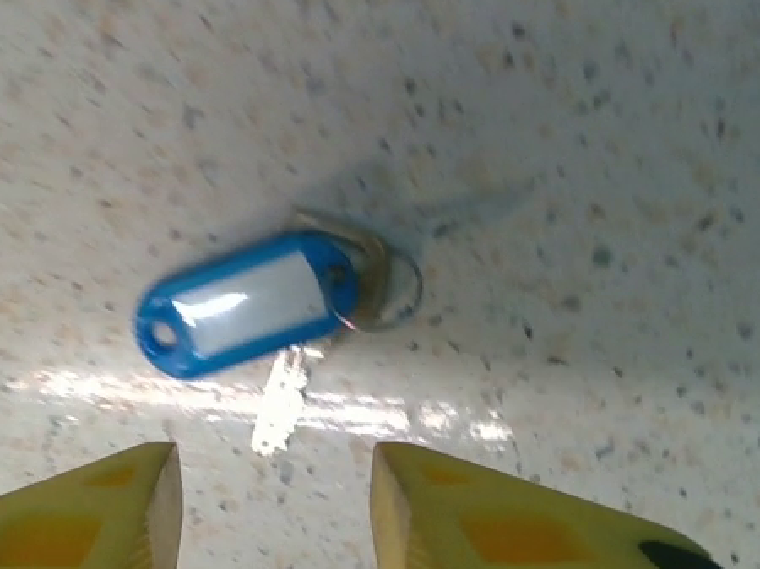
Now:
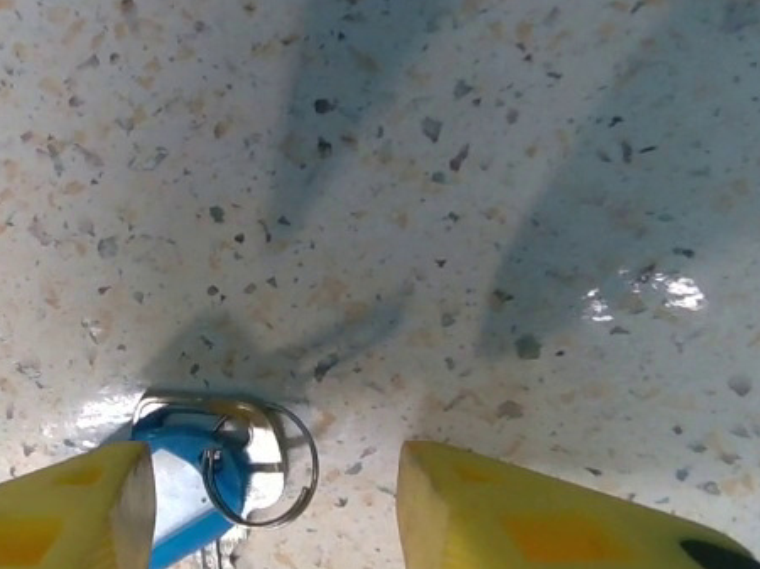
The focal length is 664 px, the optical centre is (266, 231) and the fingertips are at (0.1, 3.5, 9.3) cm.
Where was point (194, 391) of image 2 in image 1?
[337, 221]
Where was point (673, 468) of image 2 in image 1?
[676, 385]
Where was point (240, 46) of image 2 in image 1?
out of view
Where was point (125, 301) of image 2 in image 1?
[311, 134]
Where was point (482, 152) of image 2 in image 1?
[619, 98]
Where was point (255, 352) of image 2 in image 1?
[396, 202]
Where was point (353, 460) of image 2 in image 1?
[438, 313]
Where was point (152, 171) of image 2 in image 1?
[375, 41]
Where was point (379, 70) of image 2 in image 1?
[568, 17]
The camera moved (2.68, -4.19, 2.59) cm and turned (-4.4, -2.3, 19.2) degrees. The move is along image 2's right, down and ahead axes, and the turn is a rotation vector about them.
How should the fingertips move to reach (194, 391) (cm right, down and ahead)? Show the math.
In image 1: (337, 221)
Lens distortion: small
Without the rotation = (337, 221) rotated by (4.4, 2.3, -19.2) degrees = (348, 143)
Disparity in y = 143 − 391 = -248 px
Pixels from centre = 143 − 231 = -88 px
Depth = (focal length × move down − pixels from centre × move ahead) / disparity = (664 × (-4.19) − (-88) × 2.59) / (-248) = (-2782.16 − (-227.92)) / (-248) = -2554.24 / (-248) = 10.3 cm
Right of the camera = (x − centre x) × depth / focal length = (194 − 266) × 10.3 / 664 = -1.1 cm
Down from the camera = (y − centre y) × depth / focal length = (391 − 231) × 10.3 / 664 = 2.5 cm
Offset = (right, down, depth) − fingertips = (-1.1, 2.5, 10.3) − (0.1, 3.5, 9.3) = (-1.2, -1.0, 1.0) cm
Is that point where the fingertips would close? maybe
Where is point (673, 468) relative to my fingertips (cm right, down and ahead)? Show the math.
In image 1: (676, 385)
Lens distortion: small
Without the rotation = (676, 385) rotated by (4.4, 2.3, -19.2) degrees = (731, 187)
Disparity in y = 187 − 468 = -281 px
Pixels from centre = 187 − 231 = -44 px
Depth = (focal length × move down − pixels from centre × move ahead) / disparity = (664 × (-4.19) − (-44) × 2.59) / (-281) = (-2782.16 − (-113.96)) / (-281) = -2668.2 / (-281) = 9.5 cm
Right of the camera = (x − centre x) × depth / focal length = (673 − 266) × 9.5 / 664 = 5.8 cm
Down from the camera = (y − centre y) × depth / focal length = (468 − 231) × 9.5 / 664 = 3.4 cm
Offset = (right, down, depth) − fingertips = (5.8, 3.4, 9.5) − (0.1, 3.5, 9.3) = (5.7, -0.1, 0.2) cm
Is that point where the fingertips would close? no
